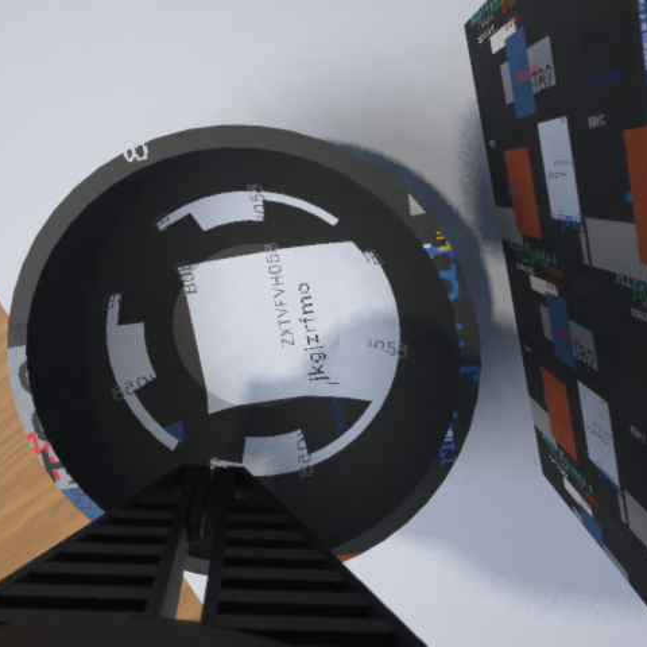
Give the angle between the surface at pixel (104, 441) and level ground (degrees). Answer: 70
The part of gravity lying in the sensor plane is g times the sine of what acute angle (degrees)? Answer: 14
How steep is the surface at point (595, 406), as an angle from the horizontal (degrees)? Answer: 90
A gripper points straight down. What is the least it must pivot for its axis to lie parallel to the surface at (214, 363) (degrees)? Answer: 90
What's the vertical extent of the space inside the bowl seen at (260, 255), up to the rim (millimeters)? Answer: 45
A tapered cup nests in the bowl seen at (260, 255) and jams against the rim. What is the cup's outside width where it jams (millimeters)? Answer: 105
